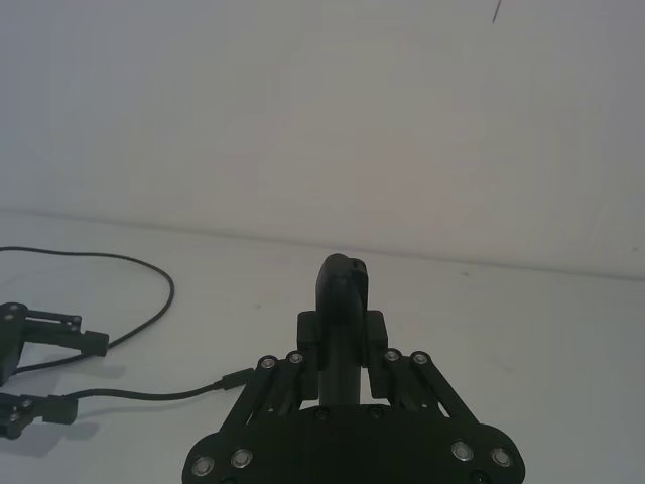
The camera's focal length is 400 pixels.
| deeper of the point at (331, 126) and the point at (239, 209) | The point at (239, 209) |
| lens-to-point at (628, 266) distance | 47.8 cm |
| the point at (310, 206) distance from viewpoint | 53.0 cm |
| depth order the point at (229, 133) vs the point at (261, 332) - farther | The point at (229, 133) |
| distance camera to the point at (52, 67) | 50.0 cm |
